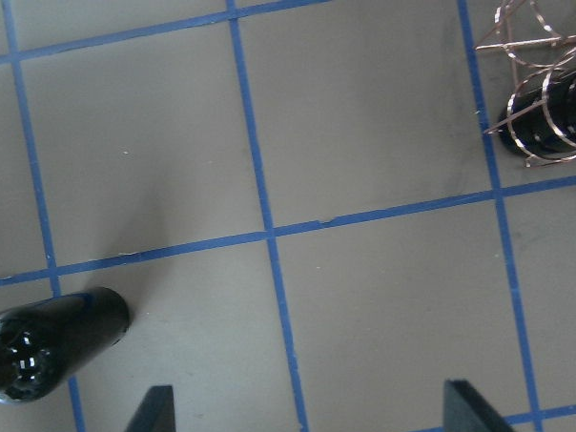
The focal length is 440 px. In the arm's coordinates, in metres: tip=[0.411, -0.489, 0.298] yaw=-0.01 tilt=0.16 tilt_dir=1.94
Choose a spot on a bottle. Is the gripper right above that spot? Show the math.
Bottle: pixel (51, 342)
Going straight down, the gripper lands at: (302, 299)
Gap right in the picture ≈ -0.182 m
Gap up in the picture ≈ -0.012 m
Picture right, in the arm's axes = (cos(yaw), sin(yaw)) = (cos(-0.01), sin(-0.01)) = (1.000, -0.010)
Picture up, in the arm's axes = (-sin(yaw), cos(yaw)) = (0.010, 1.000)
Move = gap right · picture right + gap up · picture up = -0.182 · (1.000, -0.010) + (-0.012) · (0.010, 1.000) = (-0.182, -0.010) m
New position = tip + move = (0.411, -0.489) + (-0.182, -0.010) = (0.229, -0.499) m
Length of the move = √((-0.182)² + (-0.010)²) = 0.182 m
Lined up (within 0.02 m)? 0.182 ≥ 0.02, so no
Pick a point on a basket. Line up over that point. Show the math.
Basket: pixel (537, 94)
Going straight down, the gripper lands at: (302, 299)
Gap right in the picture ≈ 0.229 m
Gap up in the picture ≈ 0.195 m
Picture right, in the arm's axes = (cos(yaw), sin(yaw)) = (cos(-0.01), sin(-0.01)) = (1.000, -0.010)
Picture up, in the arm's axes = (-sin(yaw), cos(yaw)) = (0.010, 1.000)
Move = gap right · picture right + gap up · picture up = 0.229 · (1.000, -0.010) + 0.195 · (0.010, 1.000) = (0.231, 0.193) m
New position = tip + move = (0.411, -0.489) + (0.231, 0.193) = (0.642, -0.296) m
Length of the move = √(0.231² + 0.193²) = 0.301 m
Lined up to begin with (within 0.02 m)? 0.301 ≥ 0.02, so no
